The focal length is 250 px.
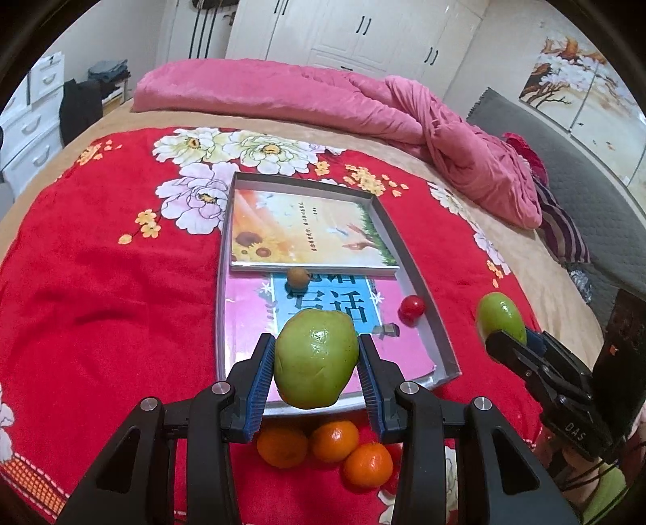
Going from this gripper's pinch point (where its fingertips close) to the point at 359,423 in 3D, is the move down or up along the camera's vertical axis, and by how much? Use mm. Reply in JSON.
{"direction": "down", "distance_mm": 97}

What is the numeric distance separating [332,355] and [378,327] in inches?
6.77

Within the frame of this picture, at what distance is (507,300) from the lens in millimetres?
138

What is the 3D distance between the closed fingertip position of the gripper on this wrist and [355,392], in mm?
106

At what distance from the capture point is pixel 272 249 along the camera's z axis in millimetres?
268

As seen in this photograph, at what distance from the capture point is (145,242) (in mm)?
223

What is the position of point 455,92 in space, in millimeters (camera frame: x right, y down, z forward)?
(1528, -2045, 1882)

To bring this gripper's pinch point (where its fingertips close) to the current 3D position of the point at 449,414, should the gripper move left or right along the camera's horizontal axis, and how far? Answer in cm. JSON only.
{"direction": "right", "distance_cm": 4.4}

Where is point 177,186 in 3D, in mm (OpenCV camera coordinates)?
(-194, -125, 290)

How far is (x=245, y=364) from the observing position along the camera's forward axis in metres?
0.093

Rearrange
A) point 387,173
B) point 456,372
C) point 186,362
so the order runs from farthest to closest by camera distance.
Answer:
point 387,173, point 456,372, point 186,362

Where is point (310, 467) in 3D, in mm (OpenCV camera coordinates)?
(-6, 156, 161)

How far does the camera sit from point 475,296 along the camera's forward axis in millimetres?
343

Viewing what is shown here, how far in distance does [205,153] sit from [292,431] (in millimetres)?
411

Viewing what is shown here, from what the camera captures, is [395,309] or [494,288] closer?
[395,309]

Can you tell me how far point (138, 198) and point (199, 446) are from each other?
0.324m

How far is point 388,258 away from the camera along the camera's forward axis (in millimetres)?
315

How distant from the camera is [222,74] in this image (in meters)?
0.507

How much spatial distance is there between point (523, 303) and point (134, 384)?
0.595 metres

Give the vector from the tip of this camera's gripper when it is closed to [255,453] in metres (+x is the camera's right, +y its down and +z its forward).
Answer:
(-0.048, 0.103, 0.023)

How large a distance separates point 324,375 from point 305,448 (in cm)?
10.6

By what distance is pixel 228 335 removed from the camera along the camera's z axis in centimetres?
20.4

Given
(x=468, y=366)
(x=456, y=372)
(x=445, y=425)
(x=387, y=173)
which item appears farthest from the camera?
(x=387, y=173)

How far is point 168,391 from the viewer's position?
159 millimetres

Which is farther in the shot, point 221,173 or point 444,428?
point 221,173

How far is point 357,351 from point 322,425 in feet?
0.323

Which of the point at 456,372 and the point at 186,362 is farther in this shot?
the point at 456,372
